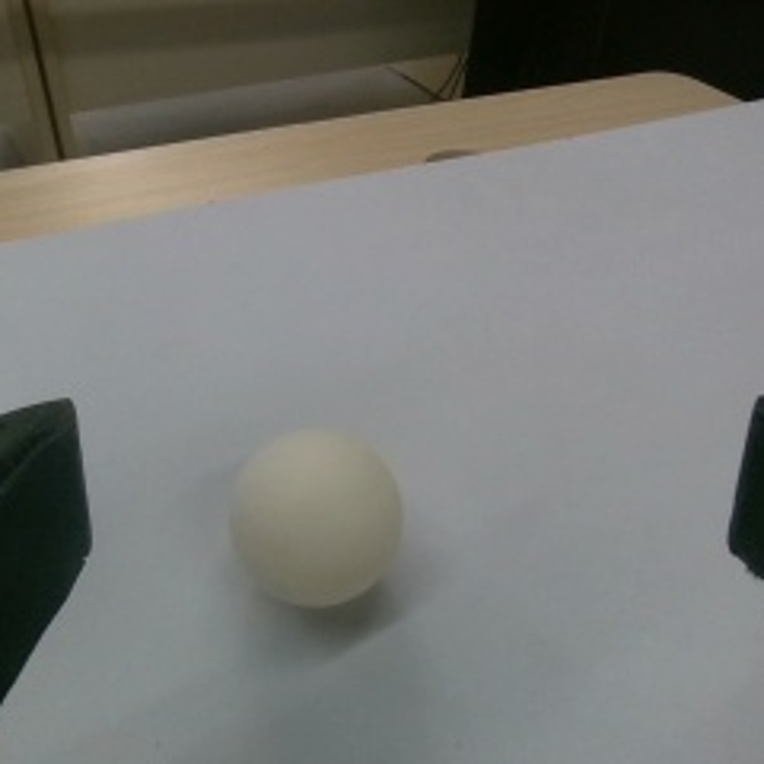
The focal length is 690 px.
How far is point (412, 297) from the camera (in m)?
0.255
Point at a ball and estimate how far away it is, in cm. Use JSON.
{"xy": [319, 517], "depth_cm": 14.5}
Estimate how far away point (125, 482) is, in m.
0.187
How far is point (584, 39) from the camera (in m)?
1.174
